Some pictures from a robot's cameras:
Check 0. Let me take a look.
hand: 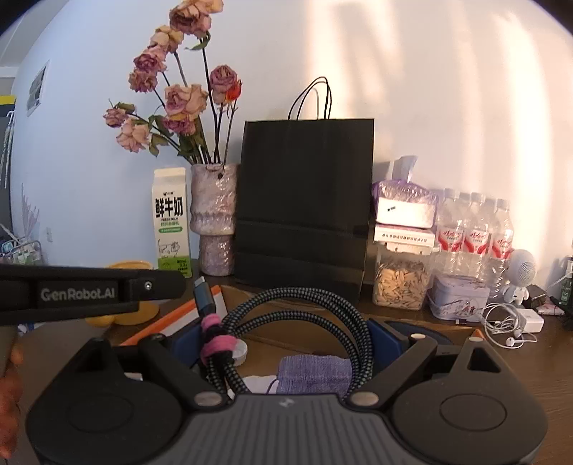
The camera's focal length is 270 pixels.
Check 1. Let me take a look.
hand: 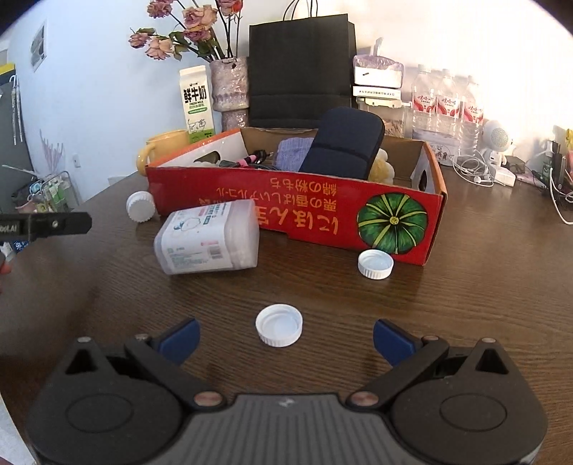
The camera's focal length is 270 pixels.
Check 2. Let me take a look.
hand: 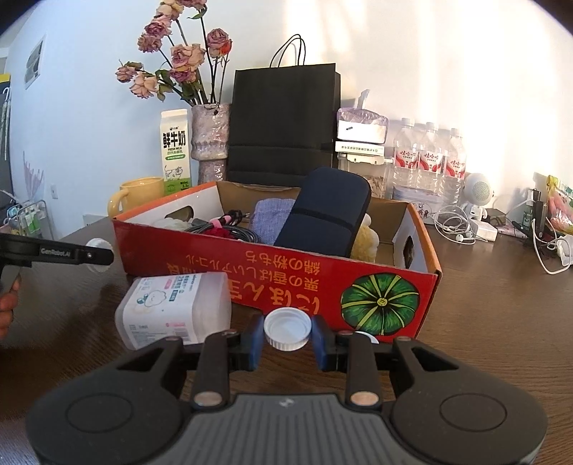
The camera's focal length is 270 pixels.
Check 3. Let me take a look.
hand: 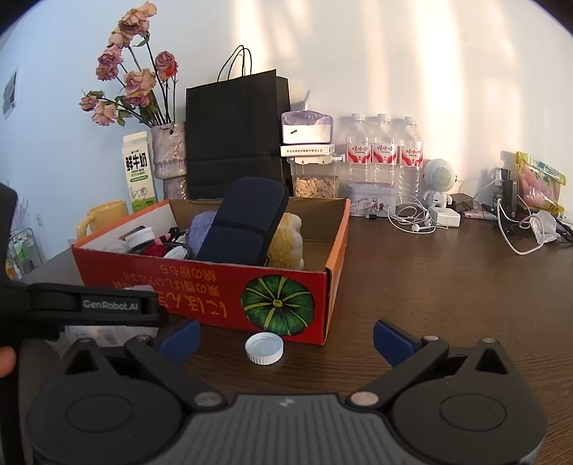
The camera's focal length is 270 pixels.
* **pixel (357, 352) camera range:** 20.3 cm.
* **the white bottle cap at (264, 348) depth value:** 20.1 cm.
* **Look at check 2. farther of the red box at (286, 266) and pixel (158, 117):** Pixel (158, 117).
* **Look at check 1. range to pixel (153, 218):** 32.3 cm.
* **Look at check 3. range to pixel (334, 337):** 22.2 cm.
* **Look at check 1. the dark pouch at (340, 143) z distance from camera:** 25.8 cm.
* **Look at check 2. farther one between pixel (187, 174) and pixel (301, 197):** Pixel (187, 174).
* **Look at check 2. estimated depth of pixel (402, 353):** 7.8 cm.
